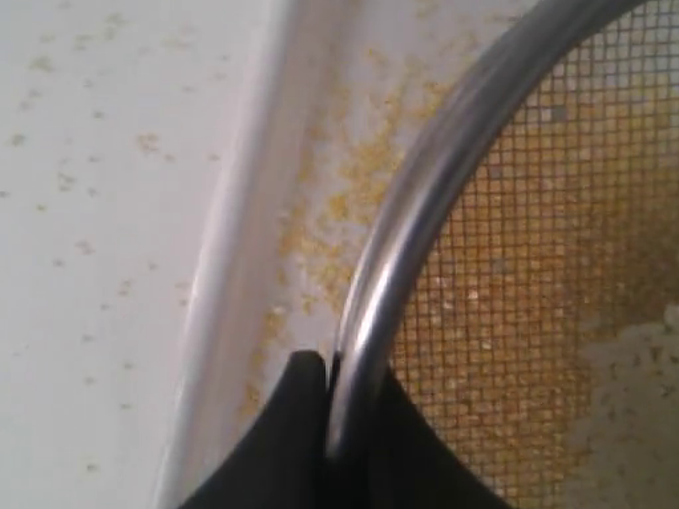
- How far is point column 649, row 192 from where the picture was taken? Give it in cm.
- Estimated at 16.9 cm.
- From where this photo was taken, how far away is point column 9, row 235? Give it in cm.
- I'd say 16.2 cm.
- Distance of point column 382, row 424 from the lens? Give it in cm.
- Approximately 9.1 cm.
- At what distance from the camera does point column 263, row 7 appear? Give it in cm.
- 16.4 cm from the camera.
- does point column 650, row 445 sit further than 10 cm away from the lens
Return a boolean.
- true
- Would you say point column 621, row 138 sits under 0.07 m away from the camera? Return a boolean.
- false
